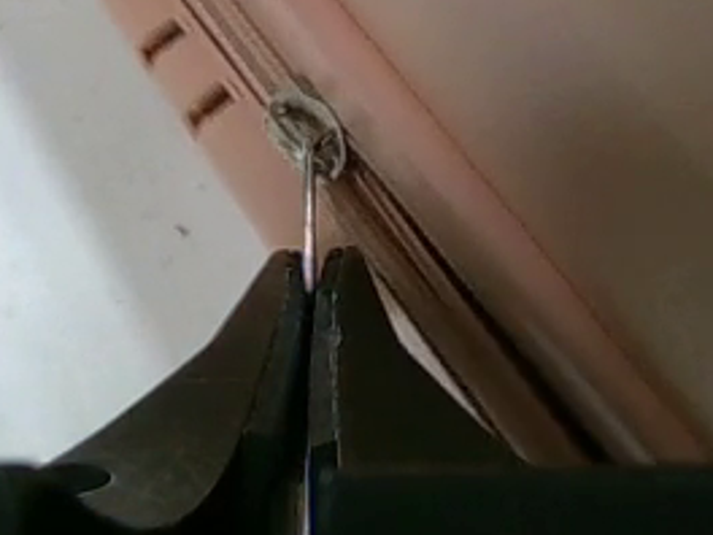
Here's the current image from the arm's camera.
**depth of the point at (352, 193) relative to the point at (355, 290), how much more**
How much farther the point at (352, 193) is than the point at (355, 290) from the camera: 2.6 cm.

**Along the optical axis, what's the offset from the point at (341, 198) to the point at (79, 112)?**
Relative to the point at (341, 198), the point at (79, 112) is further back by 12.6 cm.

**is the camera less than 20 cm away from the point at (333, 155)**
Yes.

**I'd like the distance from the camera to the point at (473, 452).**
The camera is separated from the point at (473, 452) by 8.2 cm.

